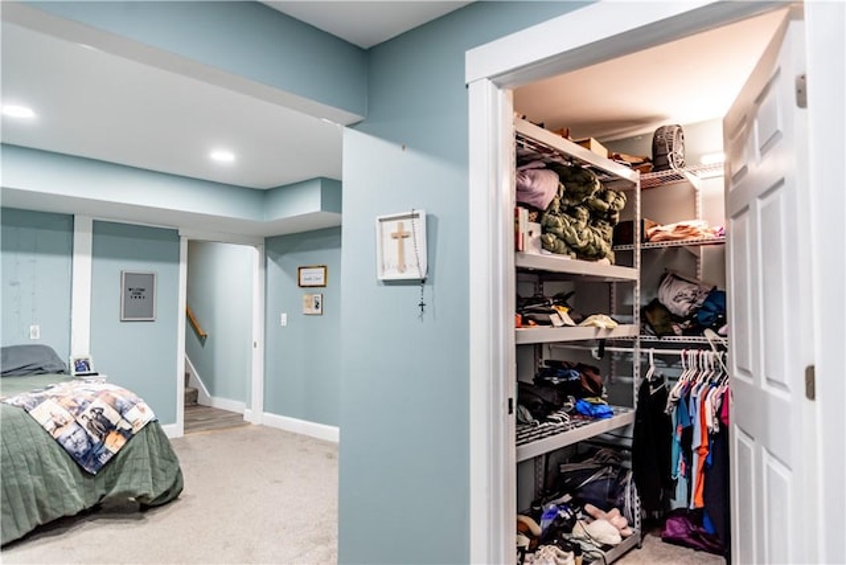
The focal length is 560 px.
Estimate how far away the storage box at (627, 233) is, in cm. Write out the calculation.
Edge pixels: (613, 230), (657, 226)
Actual size ≈ 25.9 cm
Size in pixels = sqrt((657 - 613)^2 + (230 - 226)^2) = 44 px
Distance from the camera = focal length * actual size / size in pixels = 560 * 25.9 / 44 = 329.6 cm
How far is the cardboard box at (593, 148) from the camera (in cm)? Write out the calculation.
Edge pixels: (575, 140), (608, 157)
Actual size ≈ 17.8 cm
Size in pixels = sqrt((608 - 575)^2 + (157 - 140)^2) = 37 px
Distance from the camera = focal length * actual size / size in pixels = 560 * 17.8 / 37 = 269.4 cm
